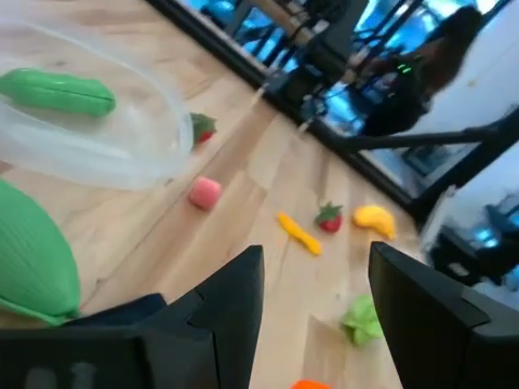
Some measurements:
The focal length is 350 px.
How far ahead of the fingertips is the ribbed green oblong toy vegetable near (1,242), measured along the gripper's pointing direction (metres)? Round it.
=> 0.05 m.
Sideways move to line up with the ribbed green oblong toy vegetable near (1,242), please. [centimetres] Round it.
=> Left: 15 cm.
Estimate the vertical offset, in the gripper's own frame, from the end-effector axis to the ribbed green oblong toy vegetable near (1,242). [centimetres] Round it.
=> Down: 2 cm.
